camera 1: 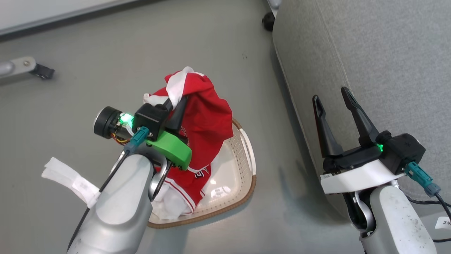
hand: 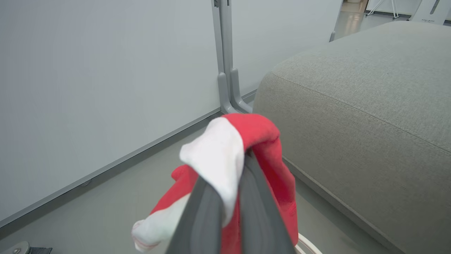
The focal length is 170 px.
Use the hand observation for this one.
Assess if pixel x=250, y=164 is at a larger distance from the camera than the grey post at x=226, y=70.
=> No.
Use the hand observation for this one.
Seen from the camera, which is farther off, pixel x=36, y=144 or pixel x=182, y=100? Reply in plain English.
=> Looks like pixel x=182, y=100.
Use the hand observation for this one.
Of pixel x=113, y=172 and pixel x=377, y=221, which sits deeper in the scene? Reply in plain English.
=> That would be pixel x=113, y=172.
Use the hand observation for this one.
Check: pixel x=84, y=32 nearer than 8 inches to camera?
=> No.
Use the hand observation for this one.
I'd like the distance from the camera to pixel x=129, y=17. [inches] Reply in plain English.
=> 16.6 inches or so.
